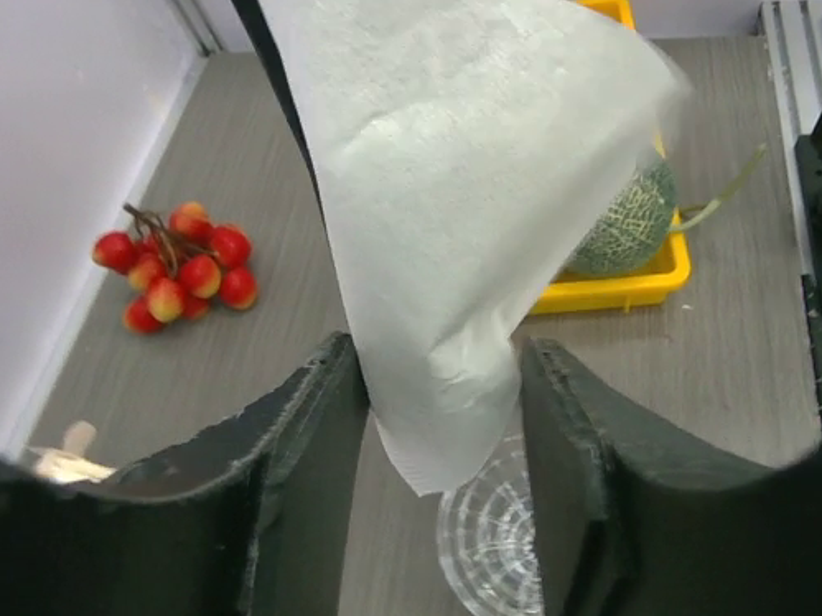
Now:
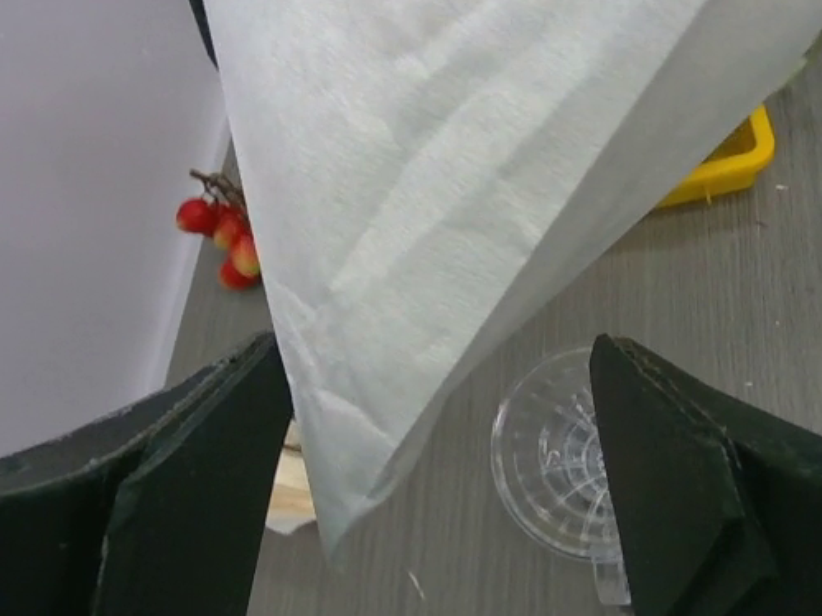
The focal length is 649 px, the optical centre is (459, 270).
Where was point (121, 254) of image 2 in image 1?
[13, 277]
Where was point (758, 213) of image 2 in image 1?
[666, 327]
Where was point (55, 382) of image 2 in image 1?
out of view
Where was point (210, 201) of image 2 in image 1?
[134, 237]
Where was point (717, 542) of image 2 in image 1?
on the gripper
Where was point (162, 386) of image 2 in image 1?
[32, 427]
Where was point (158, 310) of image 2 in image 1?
[42, 343]
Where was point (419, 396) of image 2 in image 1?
moved
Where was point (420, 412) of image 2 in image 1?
moved
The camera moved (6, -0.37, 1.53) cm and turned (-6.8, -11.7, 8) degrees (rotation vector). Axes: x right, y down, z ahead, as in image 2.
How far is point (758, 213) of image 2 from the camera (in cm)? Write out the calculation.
Match in image 1: (666, 327)
Lens distortion: small
With the camera's turn undone = (666, 327) rotated by (6.8, 11.7, -8) degrees = (825, 210)
Disparity in x = 825 - 758 = 67 px
Pixels from centre = 825 - 459 = 366 px
Depth = (focal length * move right - pixels from centre * move ahead) / disparity = (649 * 6 - 366 * 1.53) / 67 = (3894 - 559.98) / 67 = 3334.02 / 67 = 49.8 cm
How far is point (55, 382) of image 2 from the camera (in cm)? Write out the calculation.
Match in image 1: out of view, so can't triangulate
Estimated depth ~ 61.2 cm
